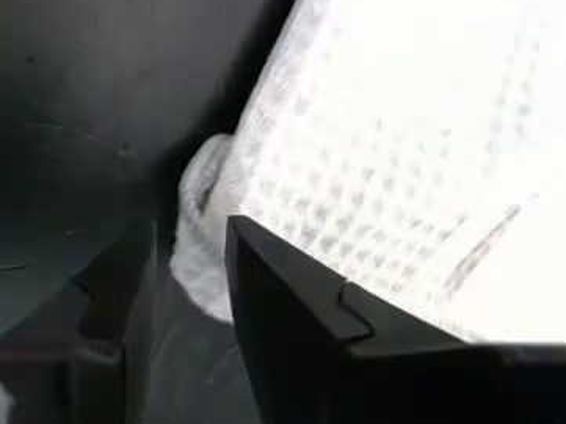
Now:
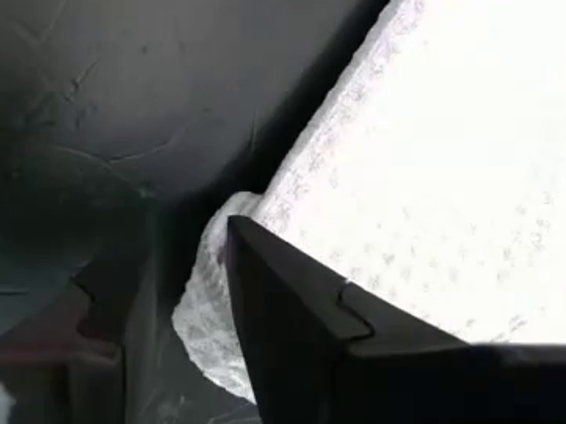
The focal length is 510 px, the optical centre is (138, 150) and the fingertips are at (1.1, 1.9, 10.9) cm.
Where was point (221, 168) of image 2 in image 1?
[193, 118]
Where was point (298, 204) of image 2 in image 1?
[267, 137]
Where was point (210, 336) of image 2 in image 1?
[205, 275]
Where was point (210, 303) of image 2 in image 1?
[197, 246]
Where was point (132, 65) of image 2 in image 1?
[89, 33]
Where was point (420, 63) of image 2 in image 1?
out of view
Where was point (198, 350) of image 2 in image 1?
[197, 290]
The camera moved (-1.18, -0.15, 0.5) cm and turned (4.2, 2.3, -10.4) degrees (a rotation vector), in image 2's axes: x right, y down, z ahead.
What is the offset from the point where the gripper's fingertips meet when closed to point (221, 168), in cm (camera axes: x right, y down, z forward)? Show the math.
In image 1: (193, 118)
Lens distortion: small
Corrected for the turn = (193, 118) rotated by (-4.2, -2.3, 10.4) degrees = (174, 164)
Shift in x = 174 − 221 = -47 px
Pixels from centre = 174 − 138 = 36 px
Depth = (focal length × move right − pixels from centre × move ahead) ÷ shift = (510 × (-1.18) − 36 × 0.5) ÷ (-47) = (-601.8 − 18) ÷ (-47) = -619.8 ÷ (-47) = 13.2 cm
Right of the camera = (x − centre x) × depth ÷ focal length = (221 − 138) × 13.2 ÷ 510 = 2.1 cm
Down from the camera = (y − centre y) × depth ÷ focal length = (168 − 150) × 13.2 ÷ 510 = 0.5 cm
Offset = (right, down, depth) − fingertips = (2.1, 0.5, 13.2) − (1.1, 1.9, 10.9) = (1.0, -1.4, 2.3) cm
Would closing now pinch that exact spot? no
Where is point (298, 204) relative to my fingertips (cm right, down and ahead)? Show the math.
In image 1: (267, 137)
Lens distortion: small
Corrected for the turn = (267, 137) rotated by (-4.2, -2.3, 10.4) degrees = (243, 196)
Shift in x = 243 − 298 = -55 px
Pixels from centre = 243 − 138 = 105 px
Depth = (focal length × move right − pixels from centre × move ahead) ÷ shift = (510 × (-1.18) − 105 × 0.5) ÷ (-55) = (-601.8 − 52.5) ÷ (-55) = -654.3 ÷ (-55) = 11.9 cm
Right of the camera = (x − centre x) × depth ÷ focal length = (298 − 138) × 11.9 ÷ 510 = 3.7 cm
Down from the camera = (y − centre y) × depth ÷ focal length = (204 − 150) × 11.9 ÷ 510 = 1.3 cm
Offset = (right, down, depth) − fingertips = (3.7, 1.3, 11.9) − (1.1, 1.9, 10.9) = (2.6, -0.6, 1.0) cm
Would closing now pinch that exact spot? maybe
